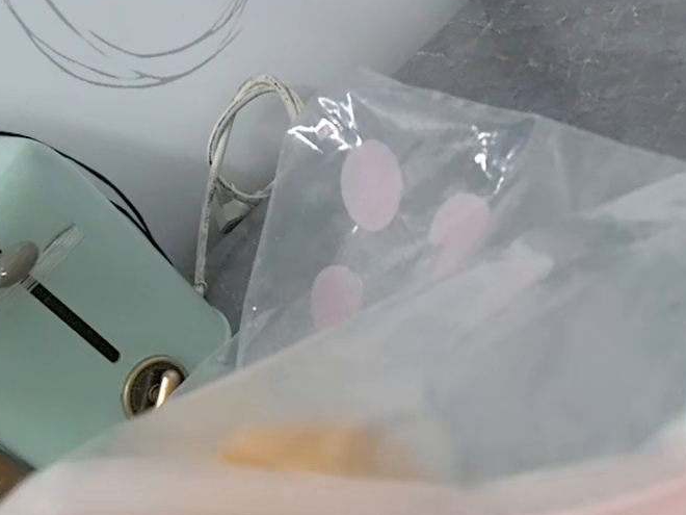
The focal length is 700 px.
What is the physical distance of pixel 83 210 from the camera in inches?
14.43

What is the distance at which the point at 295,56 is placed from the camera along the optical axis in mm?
630

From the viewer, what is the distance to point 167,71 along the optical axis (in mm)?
585

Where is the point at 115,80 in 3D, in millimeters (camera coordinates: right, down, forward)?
(-167, -118, 568)

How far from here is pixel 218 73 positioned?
1.976ft

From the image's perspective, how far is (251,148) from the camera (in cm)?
59.3

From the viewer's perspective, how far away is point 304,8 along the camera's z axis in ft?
2.05

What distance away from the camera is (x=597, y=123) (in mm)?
431

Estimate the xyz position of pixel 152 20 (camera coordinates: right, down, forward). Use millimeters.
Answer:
(-140, -160, 572)

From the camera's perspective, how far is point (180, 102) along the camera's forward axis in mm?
592

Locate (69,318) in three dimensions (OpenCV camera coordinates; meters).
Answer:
(-0.133, 0.031, 0.354)

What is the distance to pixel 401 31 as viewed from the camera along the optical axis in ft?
2.21
